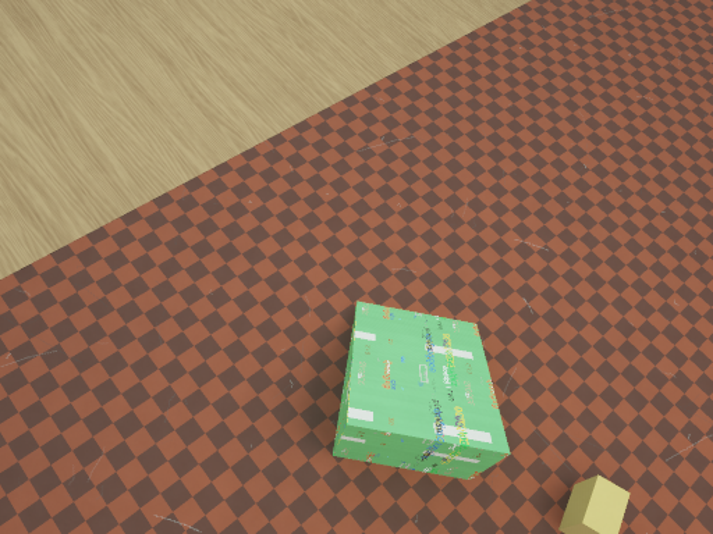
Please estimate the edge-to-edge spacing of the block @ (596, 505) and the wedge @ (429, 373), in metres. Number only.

0.054

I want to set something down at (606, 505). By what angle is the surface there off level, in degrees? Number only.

0

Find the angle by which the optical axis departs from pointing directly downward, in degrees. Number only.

30

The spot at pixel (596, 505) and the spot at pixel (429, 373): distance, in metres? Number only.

0.107

